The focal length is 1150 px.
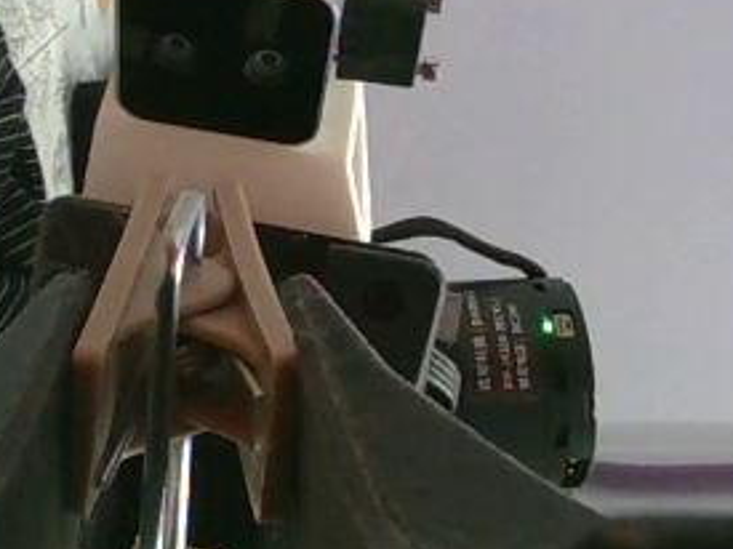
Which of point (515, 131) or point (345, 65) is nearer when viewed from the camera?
point (345, 65)

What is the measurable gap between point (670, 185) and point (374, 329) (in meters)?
0.674

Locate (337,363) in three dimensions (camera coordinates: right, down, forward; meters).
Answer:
(-0.003, 0.008, 0.110)

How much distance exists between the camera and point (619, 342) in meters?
0.873

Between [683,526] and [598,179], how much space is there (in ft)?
2.704

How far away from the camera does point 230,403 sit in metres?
0.136

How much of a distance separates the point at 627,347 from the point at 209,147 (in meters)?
0.677

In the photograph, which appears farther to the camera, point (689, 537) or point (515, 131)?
point (515, 131)

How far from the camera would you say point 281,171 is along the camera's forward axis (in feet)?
0.797

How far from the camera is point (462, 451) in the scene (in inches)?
3.60

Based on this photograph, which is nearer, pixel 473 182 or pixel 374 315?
pixel 374 315

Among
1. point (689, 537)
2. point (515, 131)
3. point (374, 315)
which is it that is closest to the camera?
point (689, 537)

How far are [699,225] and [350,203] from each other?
0.655 metres

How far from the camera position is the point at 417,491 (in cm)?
8.3

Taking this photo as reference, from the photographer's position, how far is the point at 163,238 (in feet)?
0.448

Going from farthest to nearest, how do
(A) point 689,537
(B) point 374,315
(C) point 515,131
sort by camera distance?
1. (C) point 515,131
2. (B) point 374,315
3. (A) point 689,537

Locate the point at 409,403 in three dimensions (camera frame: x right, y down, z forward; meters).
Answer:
(0.003, 0.011, 0.101)

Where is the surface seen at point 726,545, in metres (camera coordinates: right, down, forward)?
(0.010, 0.008, 0.036)

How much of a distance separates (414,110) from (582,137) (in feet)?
0.394

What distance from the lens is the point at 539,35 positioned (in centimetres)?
81.1

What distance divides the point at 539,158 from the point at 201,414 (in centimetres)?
72.0

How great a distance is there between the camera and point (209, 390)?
0.447 feet

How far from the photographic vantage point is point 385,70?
0.231 m
